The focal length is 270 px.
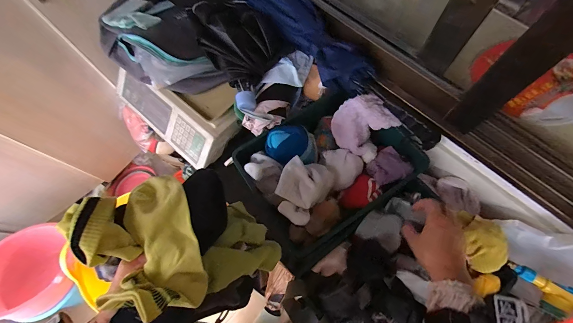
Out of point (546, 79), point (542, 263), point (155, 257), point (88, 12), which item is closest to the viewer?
point (155, 257)

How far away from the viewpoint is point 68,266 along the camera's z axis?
948 mm

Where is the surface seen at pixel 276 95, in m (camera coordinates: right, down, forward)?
(-0.021, -0.137, 0.548)

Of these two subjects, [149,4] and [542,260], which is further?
[149,4]

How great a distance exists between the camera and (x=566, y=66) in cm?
54.0

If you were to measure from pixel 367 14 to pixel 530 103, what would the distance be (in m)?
0.358

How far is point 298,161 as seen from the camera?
0.489 m

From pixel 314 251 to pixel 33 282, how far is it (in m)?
1.322

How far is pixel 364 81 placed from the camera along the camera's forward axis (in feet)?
1.633

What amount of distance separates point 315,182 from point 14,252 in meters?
1.337

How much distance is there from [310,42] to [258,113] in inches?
7.10

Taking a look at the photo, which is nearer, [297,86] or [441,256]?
[441,256]

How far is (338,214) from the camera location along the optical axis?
21.02 inches

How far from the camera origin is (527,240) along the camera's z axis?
443mm

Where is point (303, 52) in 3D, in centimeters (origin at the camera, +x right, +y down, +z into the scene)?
(3.4, -22.7, 55.2)

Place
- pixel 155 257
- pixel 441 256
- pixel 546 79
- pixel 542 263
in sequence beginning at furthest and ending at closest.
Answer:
pixel 546 79 > pixel 542 263 > pixel 441 256 > pixel 155 257

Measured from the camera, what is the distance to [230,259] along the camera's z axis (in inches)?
13.63

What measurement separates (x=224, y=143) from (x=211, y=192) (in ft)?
0.815

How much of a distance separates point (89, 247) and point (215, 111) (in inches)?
13.43

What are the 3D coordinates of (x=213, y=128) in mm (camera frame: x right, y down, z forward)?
(-157, -70, 571)

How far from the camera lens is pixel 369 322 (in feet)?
1.532

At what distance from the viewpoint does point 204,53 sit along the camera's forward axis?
0.510m

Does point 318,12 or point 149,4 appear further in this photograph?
point 149,4
